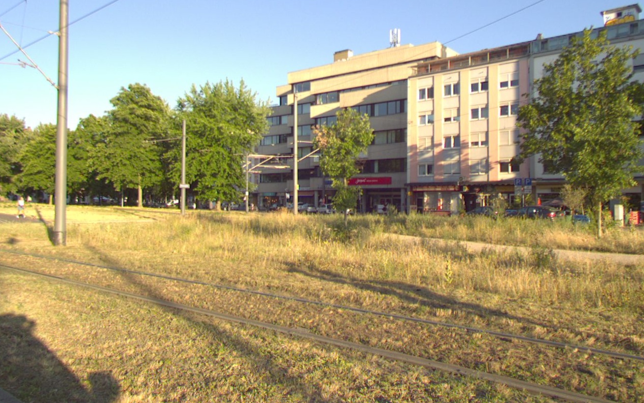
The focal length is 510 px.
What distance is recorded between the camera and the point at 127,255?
14159 mm

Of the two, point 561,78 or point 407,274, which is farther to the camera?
point 561,78

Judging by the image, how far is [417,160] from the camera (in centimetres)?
6059

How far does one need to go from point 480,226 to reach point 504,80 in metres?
37.1

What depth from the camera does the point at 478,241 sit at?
19635mm

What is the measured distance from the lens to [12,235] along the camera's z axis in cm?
2187

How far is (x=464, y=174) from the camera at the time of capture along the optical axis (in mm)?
56764

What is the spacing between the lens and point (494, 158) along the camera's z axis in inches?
2147

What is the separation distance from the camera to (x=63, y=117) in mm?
16739

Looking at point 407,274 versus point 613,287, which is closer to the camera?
point 613,287

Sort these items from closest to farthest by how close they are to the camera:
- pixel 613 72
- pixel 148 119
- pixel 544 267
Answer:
pixel 544 267, pixel 613 72, pixel 148 119

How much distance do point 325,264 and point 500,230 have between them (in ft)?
35.3

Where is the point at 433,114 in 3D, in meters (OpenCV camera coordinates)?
(13.01, -9.91, 59.28)

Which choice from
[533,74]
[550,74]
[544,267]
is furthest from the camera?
[533,74]

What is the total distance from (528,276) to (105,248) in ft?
42.8

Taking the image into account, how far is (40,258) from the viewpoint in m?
13.5

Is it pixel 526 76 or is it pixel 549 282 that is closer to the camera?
pixel 549 282

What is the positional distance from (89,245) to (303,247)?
805 centimetres

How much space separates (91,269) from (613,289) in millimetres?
10740

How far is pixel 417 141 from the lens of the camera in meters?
60.7

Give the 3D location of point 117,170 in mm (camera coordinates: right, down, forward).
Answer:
(-26161, -3867, 64251)

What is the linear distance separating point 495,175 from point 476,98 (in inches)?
334

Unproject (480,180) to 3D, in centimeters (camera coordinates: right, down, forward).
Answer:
(1729, -221, 5558)
